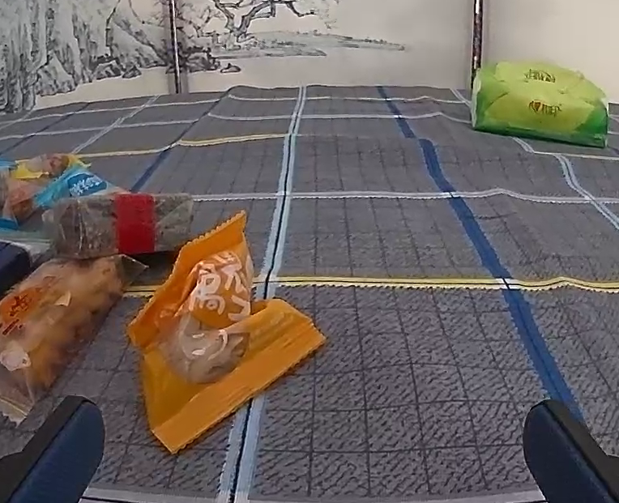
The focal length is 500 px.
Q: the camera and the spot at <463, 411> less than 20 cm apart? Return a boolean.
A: true
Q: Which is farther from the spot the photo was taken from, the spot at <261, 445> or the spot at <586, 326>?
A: the spot at <586, 326>
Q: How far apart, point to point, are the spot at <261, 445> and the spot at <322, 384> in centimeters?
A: 3.2 cm
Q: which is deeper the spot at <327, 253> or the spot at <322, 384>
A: the spot at <327, 253>
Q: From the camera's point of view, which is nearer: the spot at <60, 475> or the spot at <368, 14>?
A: the spot at <60, 475>
